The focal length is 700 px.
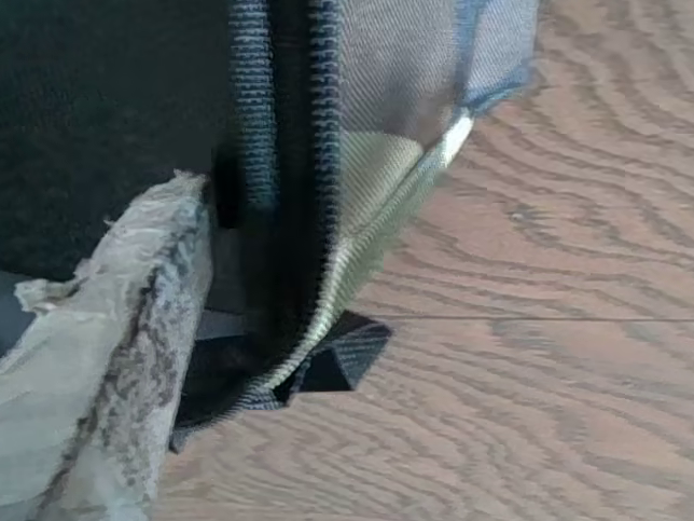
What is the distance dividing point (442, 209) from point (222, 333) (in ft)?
0.553

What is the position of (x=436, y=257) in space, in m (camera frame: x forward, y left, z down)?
(0.300, -0.040, -0.002)

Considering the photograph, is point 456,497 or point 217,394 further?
point 456,497

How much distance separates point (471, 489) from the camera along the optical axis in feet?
1.165

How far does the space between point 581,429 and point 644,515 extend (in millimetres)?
59

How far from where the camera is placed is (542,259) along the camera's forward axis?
284 millimetres

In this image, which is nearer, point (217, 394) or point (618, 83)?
point (217, 394)

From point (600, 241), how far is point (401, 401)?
0.130 m

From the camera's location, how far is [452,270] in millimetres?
300

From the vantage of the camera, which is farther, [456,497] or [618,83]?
[456,497]

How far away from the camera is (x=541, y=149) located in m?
0.263

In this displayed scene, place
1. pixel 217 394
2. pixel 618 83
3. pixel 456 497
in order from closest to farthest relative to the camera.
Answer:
pixel 217 394
pixel 618 83
pixel 456 497

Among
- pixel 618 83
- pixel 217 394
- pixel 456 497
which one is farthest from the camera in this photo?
pixel 456 497

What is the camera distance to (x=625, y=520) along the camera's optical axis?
332 millimetres

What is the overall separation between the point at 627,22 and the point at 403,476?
0.249 meters

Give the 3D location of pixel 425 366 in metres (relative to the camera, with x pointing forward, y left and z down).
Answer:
(0.328, -0.038, 0.050)

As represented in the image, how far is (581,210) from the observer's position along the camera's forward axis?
0.881 ft

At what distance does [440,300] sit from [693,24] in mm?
151

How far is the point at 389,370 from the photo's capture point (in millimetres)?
336

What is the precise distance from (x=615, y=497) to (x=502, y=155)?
0.182 metres

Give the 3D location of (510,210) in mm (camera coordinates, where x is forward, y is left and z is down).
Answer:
(278, -67, -20)

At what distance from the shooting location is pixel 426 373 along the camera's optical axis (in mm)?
330

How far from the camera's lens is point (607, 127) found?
25.1 cm
